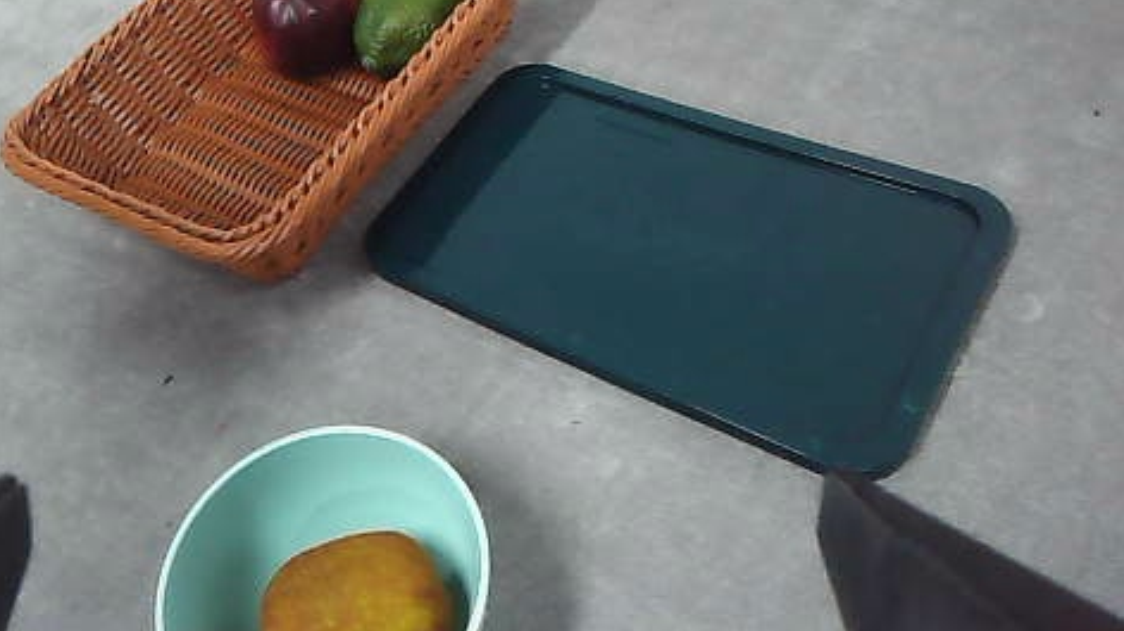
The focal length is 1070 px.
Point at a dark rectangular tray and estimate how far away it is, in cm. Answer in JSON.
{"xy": [767, 282], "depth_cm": 48.0}
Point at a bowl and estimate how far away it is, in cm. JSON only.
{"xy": [322, 484], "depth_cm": 42.7}
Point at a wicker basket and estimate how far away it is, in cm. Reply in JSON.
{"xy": [163, 132], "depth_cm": 62.2}
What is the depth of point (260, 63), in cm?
64.3
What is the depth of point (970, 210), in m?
0.481
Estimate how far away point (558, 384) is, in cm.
47.3
